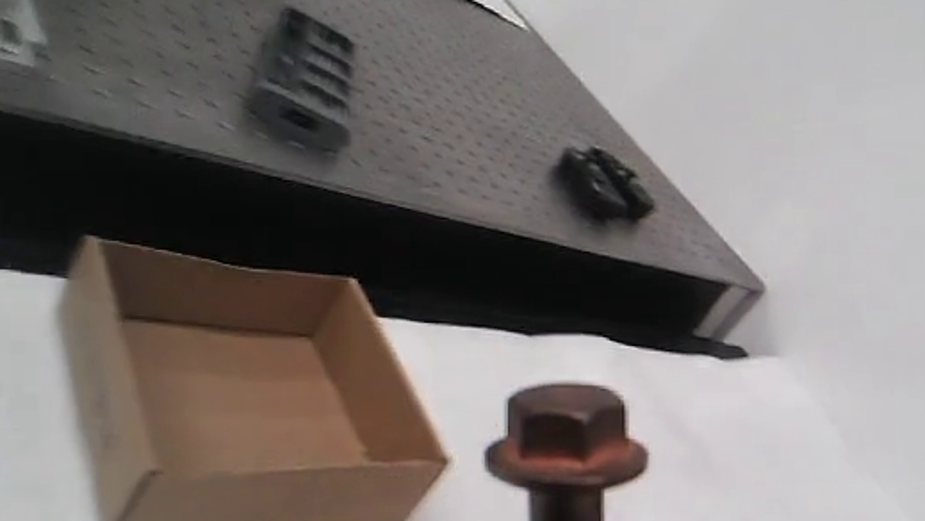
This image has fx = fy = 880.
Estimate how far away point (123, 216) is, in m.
0.526
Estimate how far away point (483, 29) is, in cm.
113.2
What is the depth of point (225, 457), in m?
0.434
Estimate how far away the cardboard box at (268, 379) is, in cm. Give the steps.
True span ≈ 15.6 cm
Edge pixels: (77, 397), (400, 367)
Span in pixels = √((400 − 77)² + (397 − 367)²) = 324 px
Depth = focal length × true span ÷ span in pixels = 880 × 15.6 ÷ 324 = 42.4 cm
